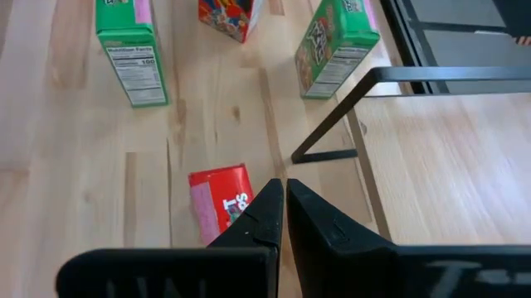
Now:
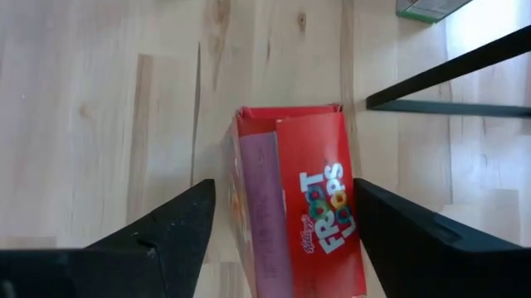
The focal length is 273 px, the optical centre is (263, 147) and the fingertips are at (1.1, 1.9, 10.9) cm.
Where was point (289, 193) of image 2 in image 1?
[218, 211]
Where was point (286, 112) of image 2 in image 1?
[215, 171]
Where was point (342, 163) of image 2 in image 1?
[246, 192]
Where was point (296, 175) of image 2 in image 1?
[221, 201]
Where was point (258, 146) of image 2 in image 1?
[200, 190]
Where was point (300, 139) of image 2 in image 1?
[223, 185]
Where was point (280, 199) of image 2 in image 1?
[214, 215]
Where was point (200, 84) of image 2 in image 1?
[170, 165]
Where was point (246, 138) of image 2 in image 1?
[194, 187]
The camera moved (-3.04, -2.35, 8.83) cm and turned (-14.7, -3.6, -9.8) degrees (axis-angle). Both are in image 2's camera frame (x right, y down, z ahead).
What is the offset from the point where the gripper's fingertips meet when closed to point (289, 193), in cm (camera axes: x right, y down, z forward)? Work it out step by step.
In image 1: (218, 211)
Lens distortion: small
Corrected for the turn = (218, 211) rotated by (14.7, 3.6, 9.8) degrees = (232, 133)
Parallax in y = 133 - 193 = -60 px
Pixels from centre = 133 - 147 = -14 px
Depth = (focal length * move down - pixels from centre * move ahead) / parallax = (273 * (-2.35) - (-14) * 8.83) / (-60) = (-641.55 - (-123.62)) / (-60) = -517.93 / (-60) = 8.6 cm
Right of the camera = (x - centre x) * depth / focal length = (289 - 263) * 8.6 / 273 = 0.8 cm
Down from the camera = (y - centre y) * depth / focal length = (193 - 147) * 8.6 / 273 = 1.4 cm
Offset = (right, down, depth) - fingertips = (0.8, 1.4, 8.6) - (1.1, 1.9, 10.9) = (-0.3, -0.5, -2.3) cm
Would closing now pinch that exact spot? maybe
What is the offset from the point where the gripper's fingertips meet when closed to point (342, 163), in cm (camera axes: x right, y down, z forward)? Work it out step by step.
In image 1: (246, 192)
Lens distortion: small
Corrected for the turn = (246, 192) rotated by (14.7, 3.6, 9.8) degrees = (262, 120)
Parallax in x = 262 - 342 = -80 px
Pixels from centre = 262 - 263 = -1 px
Depth = (focal length * move right - pixels from centre * move ahead) / parallax = (273 * (-3.04) - (-1) * 8.83) / (-80) = (-829.92 - (-8.83)) / (-80) = -821.09 / (-80) = 10.3 cm
Right of the camera = (x - centre x) * depth / focal length = (342 - 263) * 10.3 / 273 = 3.0 cm
Down from the camera = (y - centre y) * depth / focal length = (163 - 147) * 10.3 / 273 = 0.6 cm
Offset = (right, down, depth) - fingertips = (3.0, 0.6, 10.3) - (1.1, 1.9, 10.9) = (1.9, -1.3, -0.6) cm
Would closing now pinch that exact spot? maybe
